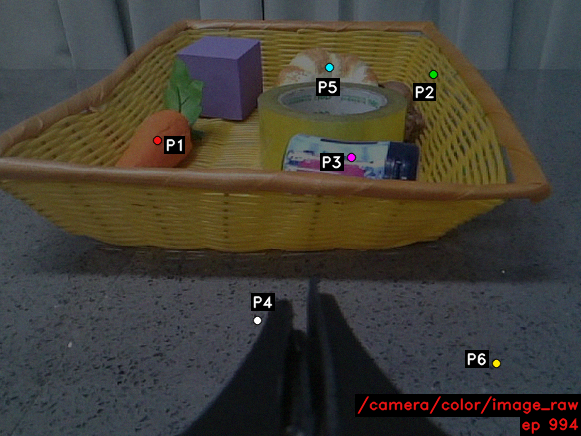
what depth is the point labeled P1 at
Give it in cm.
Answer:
37.4 centimeters
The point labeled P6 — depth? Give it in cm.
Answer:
22.7 centimeters
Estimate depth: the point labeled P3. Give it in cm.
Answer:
30.1 centimeters
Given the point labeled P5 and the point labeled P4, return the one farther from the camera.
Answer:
The point labeled P5
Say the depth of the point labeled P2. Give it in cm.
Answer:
47.4 centimeters
